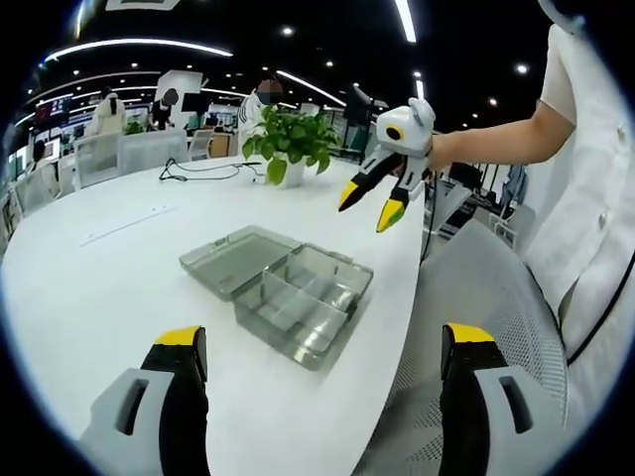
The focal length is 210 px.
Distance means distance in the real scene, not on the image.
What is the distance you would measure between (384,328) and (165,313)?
0.28 m

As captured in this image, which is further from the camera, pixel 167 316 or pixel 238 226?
pixel 238 226

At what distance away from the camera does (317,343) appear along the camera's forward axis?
0.564 ft

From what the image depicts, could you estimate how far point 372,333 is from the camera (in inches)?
9.50

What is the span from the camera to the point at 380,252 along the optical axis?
1.446 ft

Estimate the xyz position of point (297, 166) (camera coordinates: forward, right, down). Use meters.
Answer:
(0.717, -0.090, -0.254)

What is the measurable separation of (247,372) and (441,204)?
159.0 centimetres

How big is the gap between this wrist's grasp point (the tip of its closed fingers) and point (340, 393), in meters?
0.11

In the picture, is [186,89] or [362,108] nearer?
[362,108]

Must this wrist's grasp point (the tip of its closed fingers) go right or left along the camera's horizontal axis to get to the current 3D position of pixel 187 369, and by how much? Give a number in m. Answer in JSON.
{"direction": "left", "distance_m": 0.058}

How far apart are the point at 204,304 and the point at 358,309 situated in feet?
0.68

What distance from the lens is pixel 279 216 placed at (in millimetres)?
505

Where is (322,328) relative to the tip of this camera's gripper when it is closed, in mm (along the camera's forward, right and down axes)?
(79, -3, 33)

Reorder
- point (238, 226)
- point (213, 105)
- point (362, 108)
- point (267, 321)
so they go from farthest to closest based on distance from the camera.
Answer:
point (213, 105) > point (362, 108) > point (238, 226) > point (267, 321)

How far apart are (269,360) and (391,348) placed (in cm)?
14.5

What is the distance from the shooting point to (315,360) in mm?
194

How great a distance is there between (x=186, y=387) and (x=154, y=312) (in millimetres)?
210

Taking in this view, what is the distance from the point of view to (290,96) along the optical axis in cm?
488.3

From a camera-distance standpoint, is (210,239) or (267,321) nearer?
(267,321)

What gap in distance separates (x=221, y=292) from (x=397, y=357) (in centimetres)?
22.1

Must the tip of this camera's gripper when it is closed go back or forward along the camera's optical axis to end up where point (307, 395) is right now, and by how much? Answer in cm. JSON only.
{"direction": "forward", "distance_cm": 4.2}

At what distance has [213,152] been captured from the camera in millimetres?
3853

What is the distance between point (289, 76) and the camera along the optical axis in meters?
4.06

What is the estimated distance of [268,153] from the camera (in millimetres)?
647

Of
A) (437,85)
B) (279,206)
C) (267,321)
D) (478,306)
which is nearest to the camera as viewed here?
(267,321)

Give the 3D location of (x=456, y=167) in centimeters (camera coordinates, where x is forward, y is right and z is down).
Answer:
(266.5, 211.9, -109.8)

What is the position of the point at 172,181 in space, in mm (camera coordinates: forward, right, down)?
(609, -555, -203)
